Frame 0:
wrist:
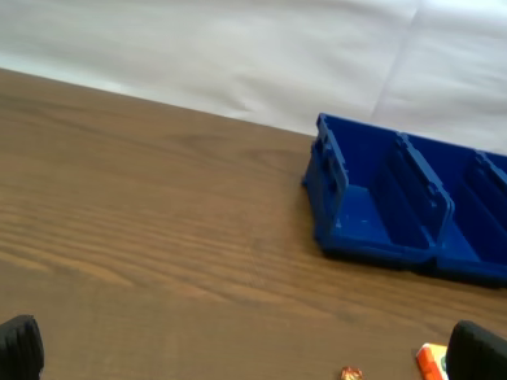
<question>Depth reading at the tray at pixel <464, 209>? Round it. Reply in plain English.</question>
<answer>Approximately 49 centimeters.</answer>
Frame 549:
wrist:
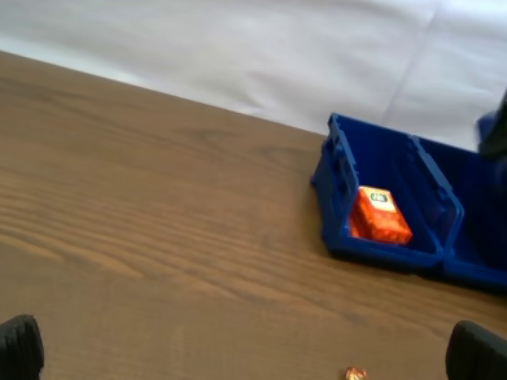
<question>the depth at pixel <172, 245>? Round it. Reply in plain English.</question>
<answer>35 centimeters from the camera.</answer>
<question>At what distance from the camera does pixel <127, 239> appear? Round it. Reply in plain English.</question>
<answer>About 34 centimeters.</answer>
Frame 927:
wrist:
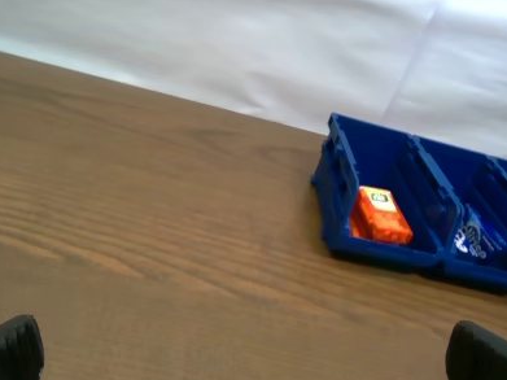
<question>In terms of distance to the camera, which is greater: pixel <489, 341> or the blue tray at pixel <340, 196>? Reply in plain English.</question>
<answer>The blue tray at pixel <340, 196> is more distant.</answer>
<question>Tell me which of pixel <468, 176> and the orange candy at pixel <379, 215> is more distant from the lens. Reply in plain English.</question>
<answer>Pixel <468, 176> is farther.</answer>
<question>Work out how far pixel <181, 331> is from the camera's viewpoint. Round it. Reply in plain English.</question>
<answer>Somewhere near 29 centimeters.</answer>
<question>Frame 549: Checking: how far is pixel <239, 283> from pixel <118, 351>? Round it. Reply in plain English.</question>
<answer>The distance is about 11 centimeters.</answer>
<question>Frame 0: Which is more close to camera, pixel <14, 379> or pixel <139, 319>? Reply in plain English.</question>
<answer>It looks like pixel <14, 379> is nearer.</answer>
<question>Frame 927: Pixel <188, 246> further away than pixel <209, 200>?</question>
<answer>No.</answer>
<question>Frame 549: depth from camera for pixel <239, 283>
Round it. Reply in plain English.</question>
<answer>Approximately 34 centimeters.</answer>
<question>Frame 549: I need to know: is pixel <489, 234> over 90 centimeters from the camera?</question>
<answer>No.</answer>
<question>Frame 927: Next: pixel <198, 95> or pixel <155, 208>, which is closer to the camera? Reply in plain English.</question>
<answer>The nearer one is pixel <155, 208>.</answer>
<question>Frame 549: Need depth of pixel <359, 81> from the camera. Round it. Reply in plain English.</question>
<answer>I'd estimate 58 centimeters.</answer>
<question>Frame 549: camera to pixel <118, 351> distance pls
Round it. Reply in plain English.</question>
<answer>Maybe 26 centimeters.</answer>
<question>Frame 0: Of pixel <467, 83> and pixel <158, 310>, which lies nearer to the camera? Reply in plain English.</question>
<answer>Looks like pixel <158, 310>.</answer>
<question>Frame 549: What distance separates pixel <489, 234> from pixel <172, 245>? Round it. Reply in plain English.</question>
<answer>They're about 34 centimeters apart.</answer>
